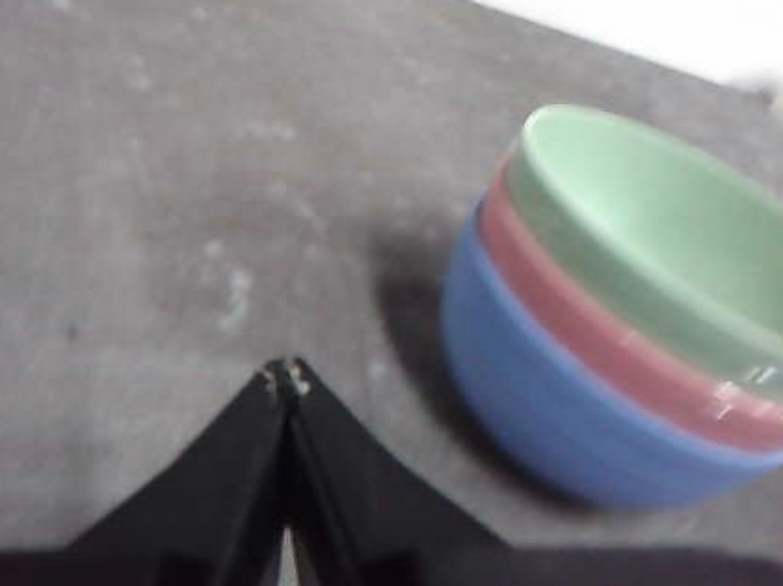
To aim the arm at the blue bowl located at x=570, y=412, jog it 4 inches to the right and 4 inches down.
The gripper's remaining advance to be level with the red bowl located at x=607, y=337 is 5 inches.
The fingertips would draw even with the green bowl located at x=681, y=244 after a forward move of 10 inches.
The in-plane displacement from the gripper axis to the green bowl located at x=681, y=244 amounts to 7 inches to the right and 3 inches down.
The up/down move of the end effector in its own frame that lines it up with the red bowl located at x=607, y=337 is 2 inches down.
